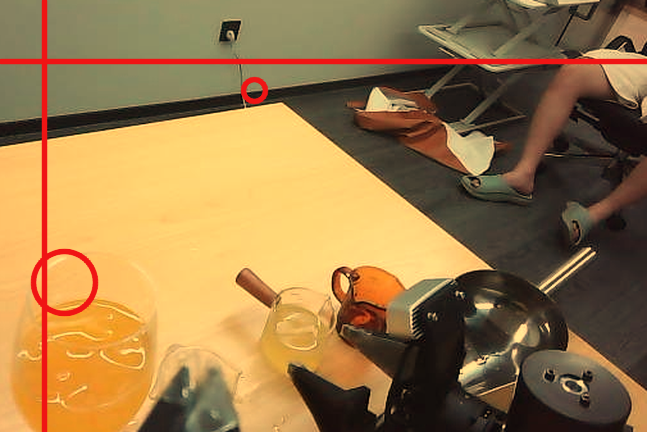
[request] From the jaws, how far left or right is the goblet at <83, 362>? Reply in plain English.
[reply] The TCP must translate sideways to align with the goblet at <83, 362>, by 7.5 cm left.
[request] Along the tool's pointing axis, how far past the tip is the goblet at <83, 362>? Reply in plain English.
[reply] In the gripper's forward direction, the gap from the tips to the goblet at <83, 362> measures 13.9 cm.
